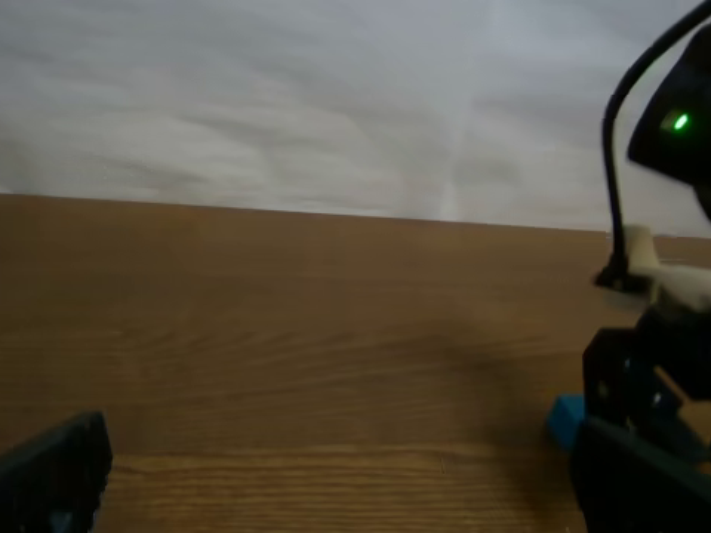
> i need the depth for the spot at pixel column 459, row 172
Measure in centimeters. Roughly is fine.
66 cm.
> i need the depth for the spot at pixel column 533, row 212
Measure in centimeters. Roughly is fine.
71 cm.
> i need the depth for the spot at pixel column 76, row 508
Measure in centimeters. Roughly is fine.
9 cm.
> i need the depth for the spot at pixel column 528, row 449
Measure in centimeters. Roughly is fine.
34 cm.
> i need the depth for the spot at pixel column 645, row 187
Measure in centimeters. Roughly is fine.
72 cm.
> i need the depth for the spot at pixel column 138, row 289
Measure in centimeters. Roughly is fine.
44 cm.
